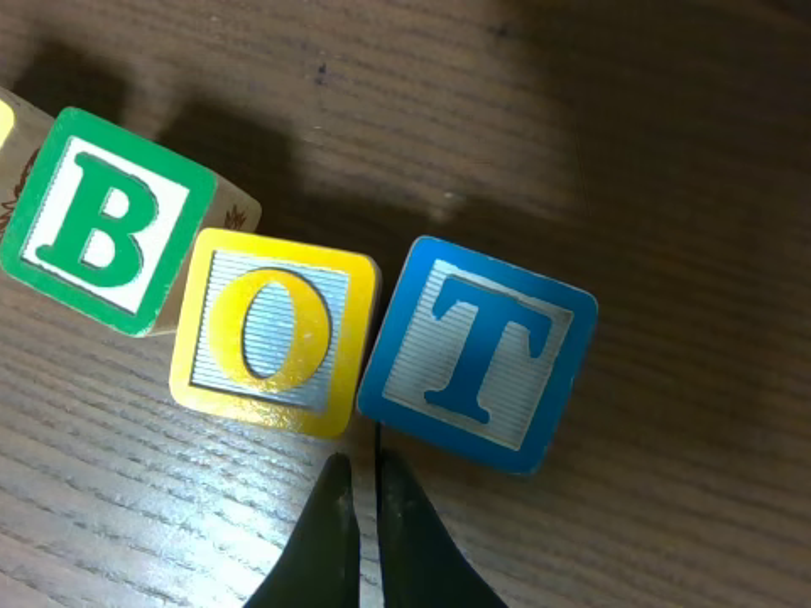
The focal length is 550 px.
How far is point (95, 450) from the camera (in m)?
0.12
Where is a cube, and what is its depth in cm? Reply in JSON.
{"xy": [119, 203], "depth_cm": 9.0}
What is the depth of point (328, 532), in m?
0.07
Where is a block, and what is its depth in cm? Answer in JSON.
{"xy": [484, 336], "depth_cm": 8.4}
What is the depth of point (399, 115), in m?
0.12
